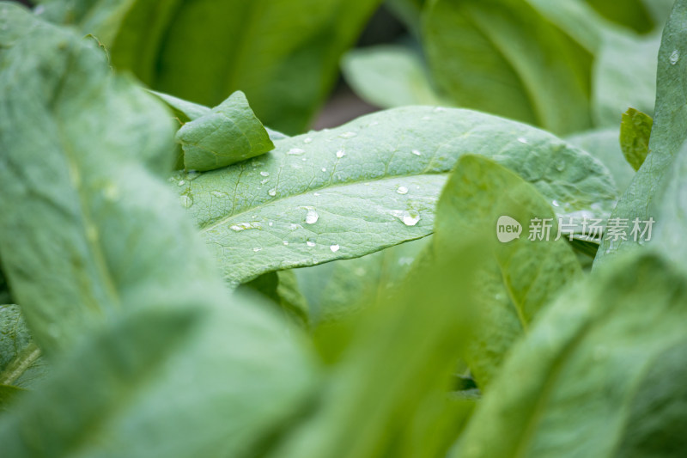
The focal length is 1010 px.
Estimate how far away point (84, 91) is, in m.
0.25
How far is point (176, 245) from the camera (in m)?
0.24
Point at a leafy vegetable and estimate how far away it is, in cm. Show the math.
Location: (371, 196)
Edge pixels: (196, 220), (587, 155)
Size in the image = sqrt((587 - 196)**2 + (220 - 155)**2) = 396 px
Physical size ~ 13.0 cm
Depth = focal length * physical size / size in the image = 1010 * 13.0 / 396 = 33.2 cm
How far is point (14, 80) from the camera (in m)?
0.26
